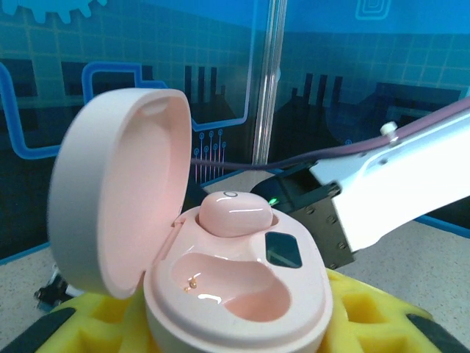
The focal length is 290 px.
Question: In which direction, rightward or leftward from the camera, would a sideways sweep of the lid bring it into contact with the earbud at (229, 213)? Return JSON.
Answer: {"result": "rightward"}

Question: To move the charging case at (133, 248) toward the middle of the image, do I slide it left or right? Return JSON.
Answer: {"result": "right"}

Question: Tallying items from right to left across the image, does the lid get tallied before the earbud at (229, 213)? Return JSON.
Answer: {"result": "no"}

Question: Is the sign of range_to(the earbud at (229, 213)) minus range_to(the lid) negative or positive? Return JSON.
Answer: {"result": "positive"}

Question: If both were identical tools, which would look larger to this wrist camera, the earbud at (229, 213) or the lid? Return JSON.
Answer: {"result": "the lid"}

